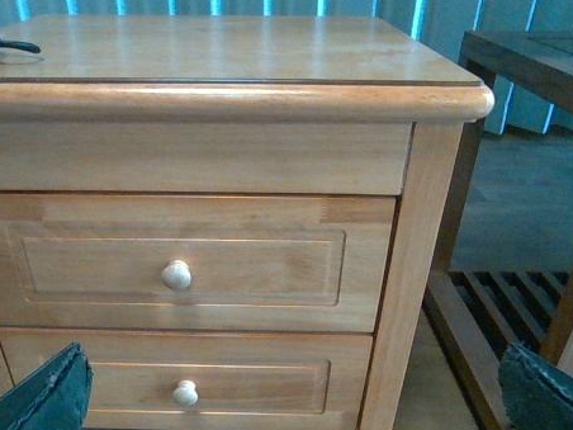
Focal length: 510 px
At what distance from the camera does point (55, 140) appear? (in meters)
0.380 m or so.
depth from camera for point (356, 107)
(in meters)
The depth is 0.386 m.
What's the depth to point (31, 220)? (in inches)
16.2 in, roughly.
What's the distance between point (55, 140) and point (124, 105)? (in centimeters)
6.7 cm or so.
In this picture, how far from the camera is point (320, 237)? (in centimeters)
About 44.7 cm.
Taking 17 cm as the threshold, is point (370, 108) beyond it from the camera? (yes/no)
Yes
